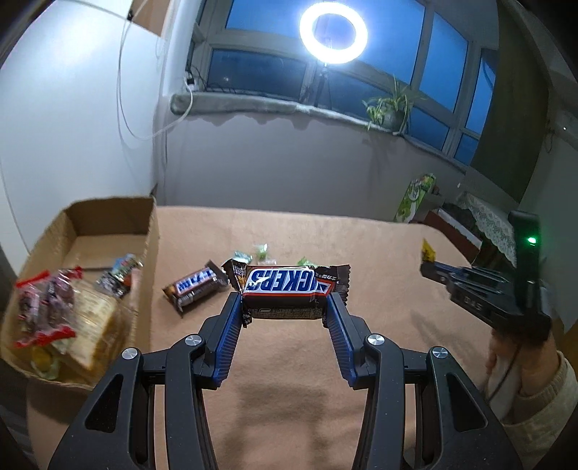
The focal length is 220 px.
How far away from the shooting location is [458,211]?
3.290 feet

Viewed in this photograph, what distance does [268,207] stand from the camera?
0.875 metres

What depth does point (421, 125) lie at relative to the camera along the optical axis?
1559 millimetres

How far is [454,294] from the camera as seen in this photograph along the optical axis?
157mm

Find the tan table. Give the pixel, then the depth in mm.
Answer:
(379, 271), 341 mm

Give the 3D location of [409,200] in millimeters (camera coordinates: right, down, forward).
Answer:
(619, -210, 978)

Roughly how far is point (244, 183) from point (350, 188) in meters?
0.445

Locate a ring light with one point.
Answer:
[332,32]

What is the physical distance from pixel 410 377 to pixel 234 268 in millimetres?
104

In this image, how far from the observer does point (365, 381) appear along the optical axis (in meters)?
0.062

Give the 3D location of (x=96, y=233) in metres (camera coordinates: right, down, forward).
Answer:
(-0.292, -0.014, 0.255)

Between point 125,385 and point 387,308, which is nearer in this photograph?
point 125,385

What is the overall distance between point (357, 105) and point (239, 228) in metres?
1.565

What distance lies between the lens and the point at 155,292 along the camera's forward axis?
22.3cm

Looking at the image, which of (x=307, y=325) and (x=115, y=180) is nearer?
(x=307, y=325)

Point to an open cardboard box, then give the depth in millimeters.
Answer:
[150, 231], 213 millimeters

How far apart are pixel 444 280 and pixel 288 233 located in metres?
0.249

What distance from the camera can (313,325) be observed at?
0.238 meters

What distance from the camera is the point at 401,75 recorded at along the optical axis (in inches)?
49.39

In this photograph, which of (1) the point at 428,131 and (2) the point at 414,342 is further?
(1) the point at 428,131

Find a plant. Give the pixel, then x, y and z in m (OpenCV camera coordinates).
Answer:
(390,108), at (0.423, -0.536, 0.702)
